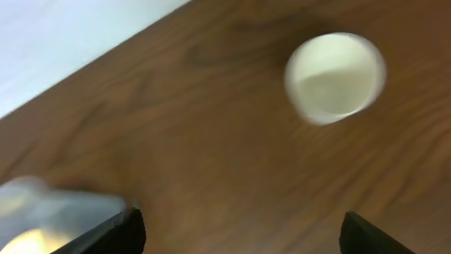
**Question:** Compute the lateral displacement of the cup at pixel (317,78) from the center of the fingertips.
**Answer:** Just about 88 millimetres to the right.

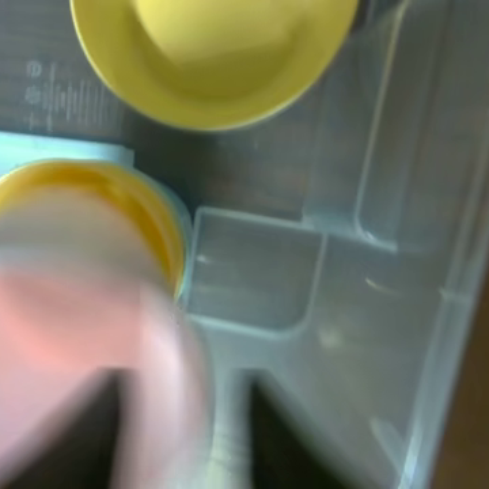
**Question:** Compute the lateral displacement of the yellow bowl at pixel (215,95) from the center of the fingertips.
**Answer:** Just about 17 millimetres to the right.

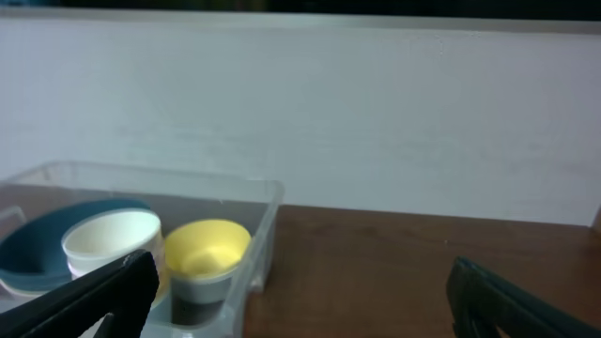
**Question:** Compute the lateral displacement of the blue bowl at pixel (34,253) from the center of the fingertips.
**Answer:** Just about 326 millimetres to the left.

